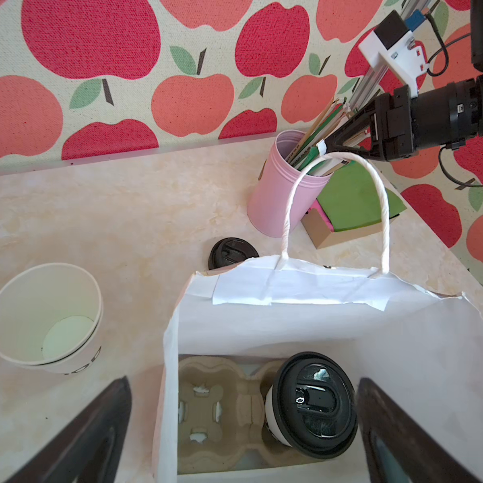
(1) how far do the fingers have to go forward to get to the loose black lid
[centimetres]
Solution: 33.4
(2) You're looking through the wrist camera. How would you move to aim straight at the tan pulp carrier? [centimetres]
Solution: left 3.5 / down 23.0
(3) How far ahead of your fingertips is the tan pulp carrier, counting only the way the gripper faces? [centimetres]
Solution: 14.1
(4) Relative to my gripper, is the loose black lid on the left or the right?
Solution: left
